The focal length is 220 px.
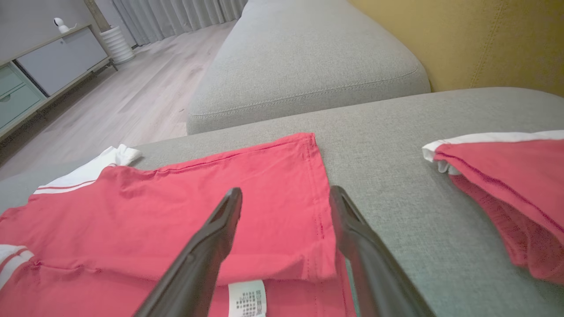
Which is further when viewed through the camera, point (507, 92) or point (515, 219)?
point (507, 92)

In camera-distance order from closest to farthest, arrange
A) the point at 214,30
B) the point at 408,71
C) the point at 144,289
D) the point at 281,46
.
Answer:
the point at 144,289 → the point at 408,71 → the point at 281,46 → the point at 214,30

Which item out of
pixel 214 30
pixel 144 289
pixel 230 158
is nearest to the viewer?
pixel 144 289

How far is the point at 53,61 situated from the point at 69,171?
2.327m

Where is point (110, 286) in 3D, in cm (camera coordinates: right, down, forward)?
(-14.3, 9.2, 17.5)

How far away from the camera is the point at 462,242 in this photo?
0.488 feet

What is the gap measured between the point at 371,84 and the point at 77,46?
2.835 m

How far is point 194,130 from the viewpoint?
0.488 meters

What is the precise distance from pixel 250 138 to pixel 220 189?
10.2 centimetres

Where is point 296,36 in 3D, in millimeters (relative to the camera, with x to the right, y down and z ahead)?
(39, -378, 583)

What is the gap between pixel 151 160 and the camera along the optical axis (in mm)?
308

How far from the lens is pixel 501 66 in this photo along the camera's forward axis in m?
0.339

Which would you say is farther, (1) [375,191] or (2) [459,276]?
(1) [375,191]

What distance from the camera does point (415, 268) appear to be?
0.469 feet

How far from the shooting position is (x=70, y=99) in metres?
2.058

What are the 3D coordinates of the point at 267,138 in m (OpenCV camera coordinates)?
(-0.020, -0.049, 0.288)

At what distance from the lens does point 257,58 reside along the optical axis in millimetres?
541

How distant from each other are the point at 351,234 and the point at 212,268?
0.167 ft

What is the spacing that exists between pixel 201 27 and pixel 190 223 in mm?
3751

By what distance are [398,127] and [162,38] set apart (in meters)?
4.016

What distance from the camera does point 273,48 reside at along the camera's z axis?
0.556m

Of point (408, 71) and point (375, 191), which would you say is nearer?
point (375, 191)

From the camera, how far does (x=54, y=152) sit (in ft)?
4.269
